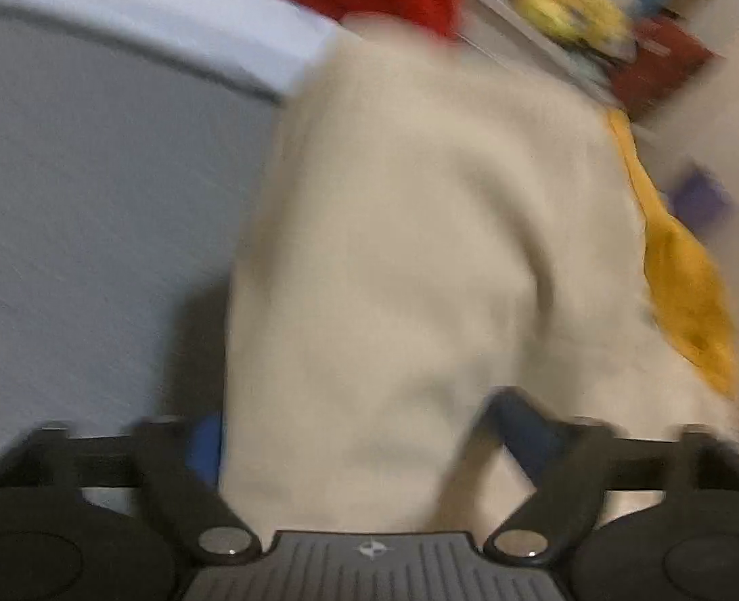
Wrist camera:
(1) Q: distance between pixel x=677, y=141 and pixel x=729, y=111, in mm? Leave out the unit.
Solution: 255
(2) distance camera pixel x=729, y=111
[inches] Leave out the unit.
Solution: 50.8
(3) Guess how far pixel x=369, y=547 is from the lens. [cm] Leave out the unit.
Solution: 6.5
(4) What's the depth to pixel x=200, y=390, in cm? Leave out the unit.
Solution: 26.2
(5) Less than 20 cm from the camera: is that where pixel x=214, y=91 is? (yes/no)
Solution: No
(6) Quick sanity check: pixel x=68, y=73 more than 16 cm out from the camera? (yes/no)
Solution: Yes
